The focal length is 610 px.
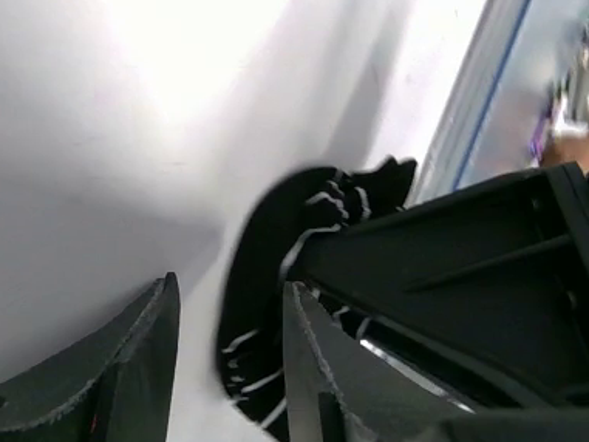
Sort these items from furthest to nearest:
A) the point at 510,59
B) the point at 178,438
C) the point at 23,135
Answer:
the point at 510,59 > the point at 178,438 > the point at 23,135

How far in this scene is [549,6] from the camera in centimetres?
49.3

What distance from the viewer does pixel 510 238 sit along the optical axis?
0.604 ft

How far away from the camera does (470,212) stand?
0.19 m

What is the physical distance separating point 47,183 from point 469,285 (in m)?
0.12

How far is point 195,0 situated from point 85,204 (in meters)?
0.05

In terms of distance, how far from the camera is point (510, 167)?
2.133 feet

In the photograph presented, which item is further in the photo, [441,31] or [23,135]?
[441,31]

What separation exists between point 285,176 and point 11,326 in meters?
0.10

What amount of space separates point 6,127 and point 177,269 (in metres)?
0.07

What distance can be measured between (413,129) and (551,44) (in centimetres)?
36.4

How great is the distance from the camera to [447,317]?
0.579ft

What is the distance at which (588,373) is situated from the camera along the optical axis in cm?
16.6

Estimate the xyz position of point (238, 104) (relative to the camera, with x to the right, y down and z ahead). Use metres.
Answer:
(-0.014, -0.029, 0.149)

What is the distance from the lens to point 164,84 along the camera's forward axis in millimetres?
121

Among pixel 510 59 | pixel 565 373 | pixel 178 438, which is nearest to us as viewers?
pixel 565 373

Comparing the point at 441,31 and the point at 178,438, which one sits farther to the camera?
the point at 441,31

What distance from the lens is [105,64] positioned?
0.345ft

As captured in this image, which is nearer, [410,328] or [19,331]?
[19,331]

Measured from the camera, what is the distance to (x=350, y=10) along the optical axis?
0.18 m

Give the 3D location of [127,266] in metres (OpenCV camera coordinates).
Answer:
(-0.037, 0.010, 0.132)

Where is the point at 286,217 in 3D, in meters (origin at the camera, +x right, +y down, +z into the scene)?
(-0.003, -0.001, 0.186)

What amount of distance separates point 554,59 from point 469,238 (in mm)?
541
